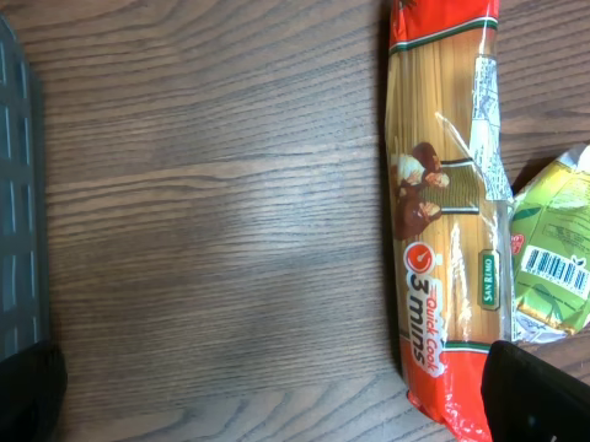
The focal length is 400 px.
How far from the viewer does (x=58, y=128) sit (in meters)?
0.249

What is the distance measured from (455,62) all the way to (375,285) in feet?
0.477

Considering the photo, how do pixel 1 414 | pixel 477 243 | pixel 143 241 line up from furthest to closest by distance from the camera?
pixel 143 241 → pixel 477 243 → pixel 1 414

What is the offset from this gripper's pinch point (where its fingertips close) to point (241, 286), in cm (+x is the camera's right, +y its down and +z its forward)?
(-2.8, 1.0, 17.1)

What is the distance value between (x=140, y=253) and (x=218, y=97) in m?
0.115

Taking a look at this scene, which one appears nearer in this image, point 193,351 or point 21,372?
point 21,372

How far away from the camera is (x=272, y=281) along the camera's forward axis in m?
0.268

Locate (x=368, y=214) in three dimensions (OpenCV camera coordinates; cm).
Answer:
(4.9, -0.5, 27.6)

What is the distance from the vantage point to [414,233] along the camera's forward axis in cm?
24.3

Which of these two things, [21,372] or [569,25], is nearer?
[21,372]

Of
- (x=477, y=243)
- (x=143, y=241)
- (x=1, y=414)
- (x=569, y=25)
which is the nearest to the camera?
(x=1, y=414)

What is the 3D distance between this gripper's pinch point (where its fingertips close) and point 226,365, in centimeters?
18.6

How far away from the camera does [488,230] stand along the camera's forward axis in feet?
0.732

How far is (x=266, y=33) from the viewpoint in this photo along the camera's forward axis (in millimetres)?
265

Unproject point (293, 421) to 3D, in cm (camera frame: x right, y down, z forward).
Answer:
(-0.2, 13.7, 27.1)

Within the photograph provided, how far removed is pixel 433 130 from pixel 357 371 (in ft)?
0.541

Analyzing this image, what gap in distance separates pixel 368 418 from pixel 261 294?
11.4 centimetres

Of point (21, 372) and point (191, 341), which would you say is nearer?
point (21, 372)

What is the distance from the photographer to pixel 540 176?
268mm

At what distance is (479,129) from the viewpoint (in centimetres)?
22.1

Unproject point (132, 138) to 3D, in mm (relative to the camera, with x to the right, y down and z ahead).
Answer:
(-107, -55, 255)

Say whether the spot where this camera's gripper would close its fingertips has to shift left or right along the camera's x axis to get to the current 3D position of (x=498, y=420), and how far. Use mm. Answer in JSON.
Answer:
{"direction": "right", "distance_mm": 50}

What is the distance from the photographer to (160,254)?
259 mm

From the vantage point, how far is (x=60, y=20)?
249mm

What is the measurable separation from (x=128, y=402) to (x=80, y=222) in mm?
124

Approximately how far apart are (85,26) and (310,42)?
0.149 meters

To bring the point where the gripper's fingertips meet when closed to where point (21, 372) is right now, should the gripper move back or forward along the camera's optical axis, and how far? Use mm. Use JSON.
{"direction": "back", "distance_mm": 24}
